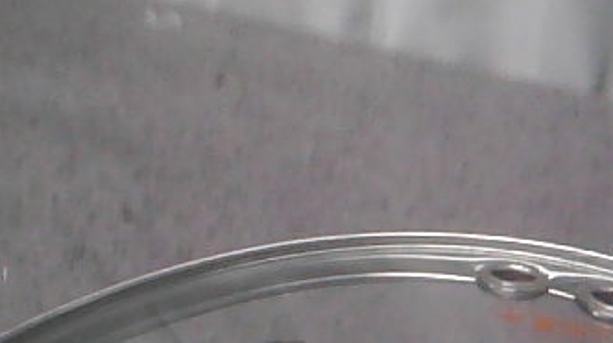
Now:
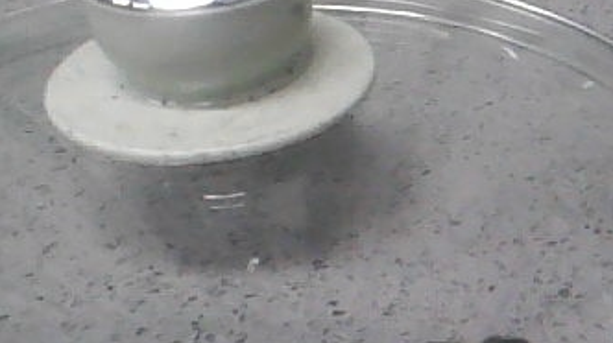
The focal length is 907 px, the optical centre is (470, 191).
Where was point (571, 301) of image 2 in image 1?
out of view
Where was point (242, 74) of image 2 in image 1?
out of view
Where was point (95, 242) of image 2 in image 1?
out of view
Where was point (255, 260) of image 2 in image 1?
out of view
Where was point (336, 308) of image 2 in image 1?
out of view
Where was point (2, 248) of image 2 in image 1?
out of view
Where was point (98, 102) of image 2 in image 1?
out of view
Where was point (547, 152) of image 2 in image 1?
out of view
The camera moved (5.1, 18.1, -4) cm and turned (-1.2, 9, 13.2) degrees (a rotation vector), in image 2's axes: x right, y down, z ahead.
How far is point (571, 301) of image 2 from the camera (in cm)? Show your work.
Match in image 1: out of view, so can't triangulate
Depth by eye ≈ 19.7 cm
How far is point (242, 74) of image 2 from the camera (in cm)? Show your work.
Match in image 1: out of view, so can't triangulate
Depth by eye ≈ 18.5 cm
